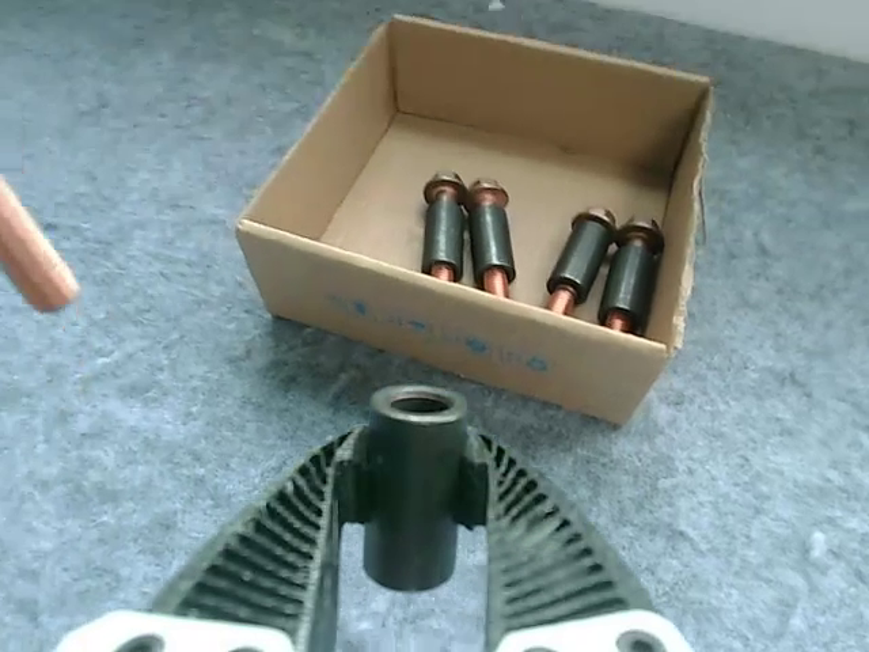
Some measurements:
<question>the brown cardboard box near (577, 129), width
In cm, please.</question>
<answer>15.7 cm.</answer>
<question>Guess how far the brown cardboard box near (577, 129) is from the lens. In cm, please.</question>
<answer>30.6 cm.</answer>
